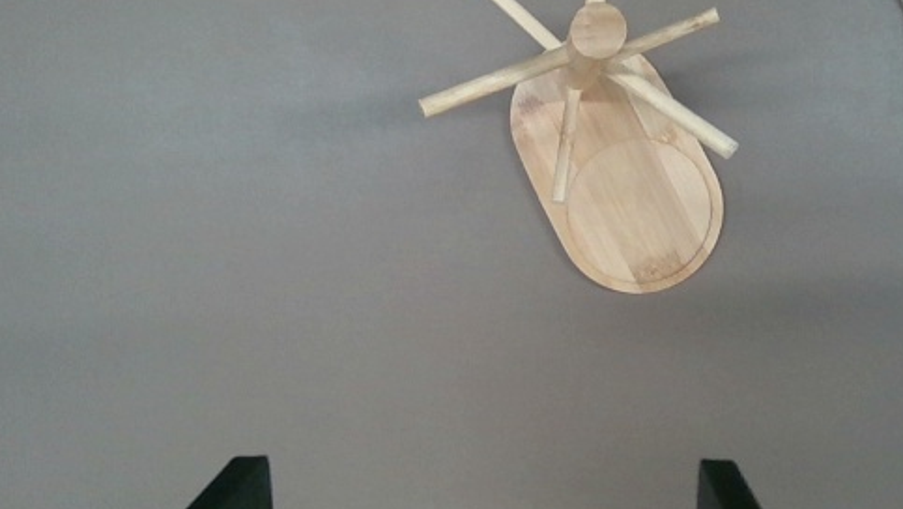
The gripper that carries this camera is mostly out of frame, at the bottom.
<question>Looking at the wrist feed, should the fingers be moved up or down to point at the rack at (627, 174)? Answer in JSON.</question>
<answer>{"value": "up"}</answer>
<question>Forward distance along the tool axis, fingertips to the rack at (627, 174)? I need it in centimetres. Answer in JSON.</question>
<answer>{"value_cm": 43.6}</answer>
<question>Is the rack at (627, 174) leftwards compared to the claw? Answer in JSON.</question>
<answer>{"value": false}</answer>
